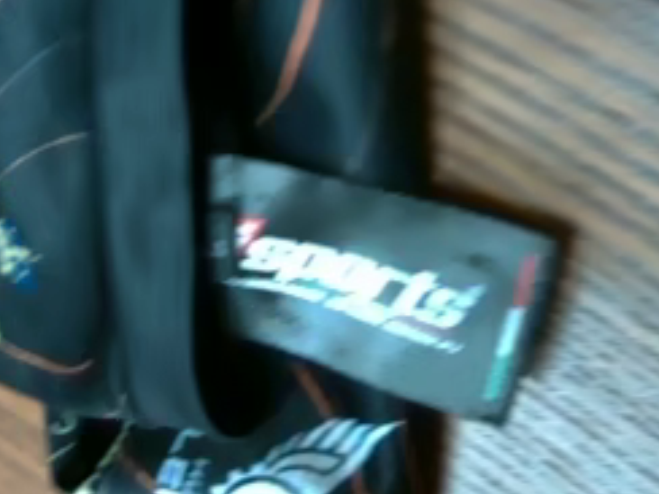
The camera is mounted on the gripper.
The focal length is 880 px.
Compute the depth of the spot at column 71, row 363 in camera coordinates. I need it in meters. 0.142 meters
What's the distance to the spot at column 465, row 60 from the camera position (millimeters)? 117 millimeters
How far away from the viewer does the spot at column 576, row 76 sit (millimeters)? 110 millimeters
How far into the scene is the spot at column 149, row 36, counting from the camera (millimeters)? 116 millimeters
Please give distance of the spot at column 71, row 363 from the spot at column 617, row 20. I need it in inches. 3.8 inches
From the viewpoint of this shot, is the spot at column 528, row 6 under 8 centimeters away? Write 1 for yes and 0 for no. 0
